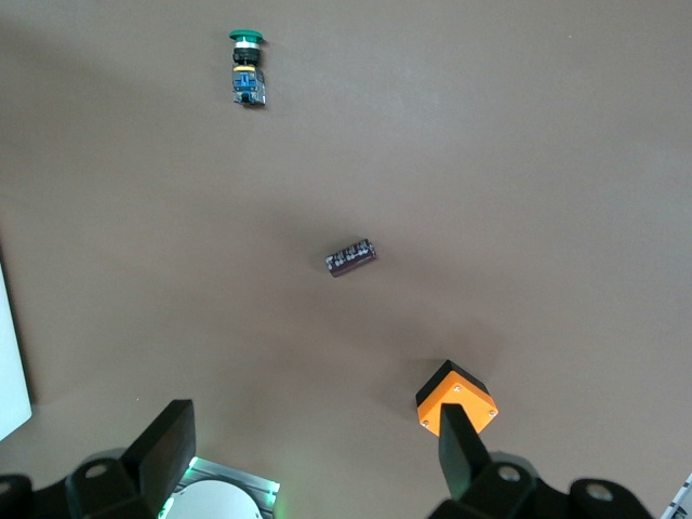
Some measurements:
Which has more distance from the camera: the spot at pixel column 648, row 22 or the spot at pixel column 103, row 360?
The spot at pixel column 103, row 360

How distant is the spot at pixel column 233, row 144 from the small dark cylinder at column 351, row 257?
21.0 cm

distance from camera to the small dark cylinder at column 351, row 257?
53.6 cm

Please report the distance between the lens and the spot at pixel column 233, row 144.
53.2 cm

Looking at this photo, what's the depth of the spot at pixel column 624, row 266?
54.6 cm

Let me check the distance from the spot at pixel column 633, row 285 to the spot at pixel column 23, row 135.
82.9 cm

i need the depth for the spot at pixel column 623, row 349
57.6 cm

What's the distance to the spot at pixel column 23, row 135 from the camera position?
54.3 cm

